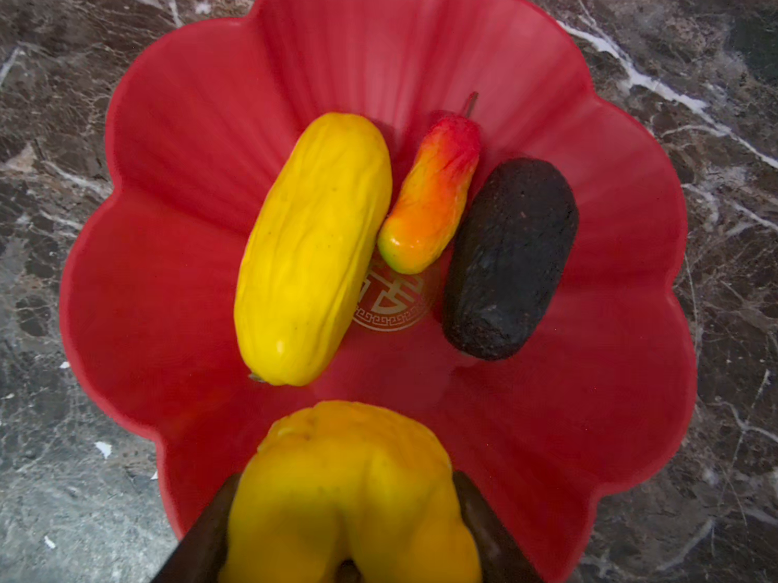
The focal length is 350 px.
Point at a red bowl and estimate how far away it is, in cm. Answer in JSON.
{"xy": [564, 422], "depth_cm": 15.3}
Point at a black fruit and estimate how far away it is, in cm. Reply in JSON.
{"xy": [515, 235], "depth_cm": 14.9}
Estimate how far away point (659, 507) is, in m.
0.185
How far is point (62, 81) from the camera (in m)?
0.190
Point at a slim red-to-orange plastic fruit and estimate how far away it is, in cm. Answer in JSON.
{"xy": [421, 222], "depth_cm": 15.4}
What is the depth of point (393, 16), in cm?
16.6
